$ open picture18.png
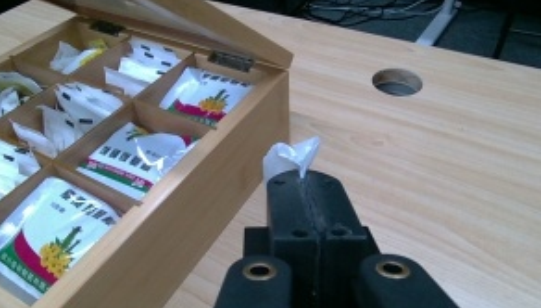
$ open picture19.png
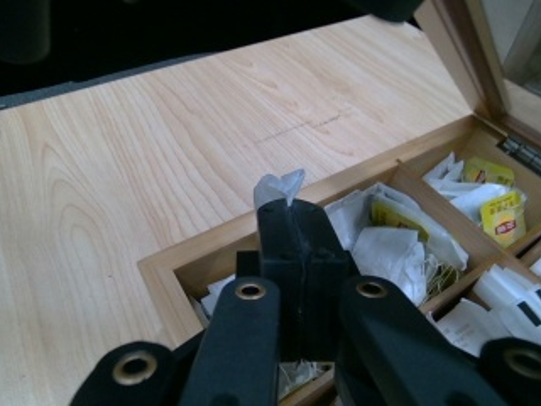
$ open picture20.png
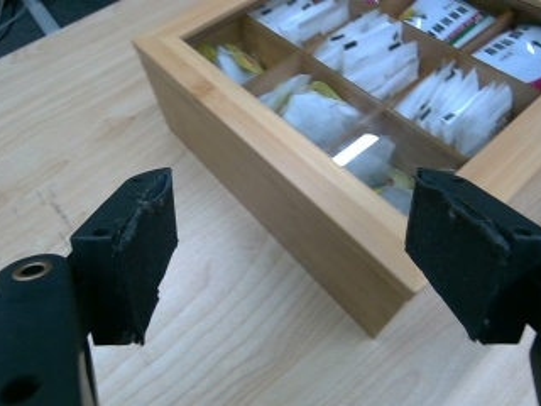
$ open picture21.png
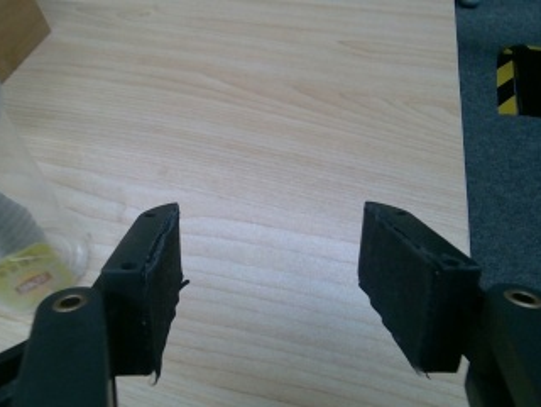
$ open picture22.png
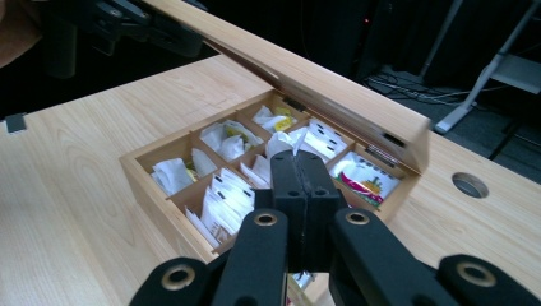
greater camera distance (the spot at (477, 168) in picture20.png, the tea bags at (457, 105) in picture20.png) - the tea bags at (457, 105) in picture20.png
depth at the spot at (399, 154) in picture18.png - 33.6 centimetres
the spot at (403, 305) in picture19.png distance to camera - 6.8 centimetres
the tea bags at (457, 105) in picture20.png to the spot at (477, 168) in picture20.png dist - 6.0 centimetres
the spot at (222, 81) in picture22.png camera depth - 55.7 centimetres
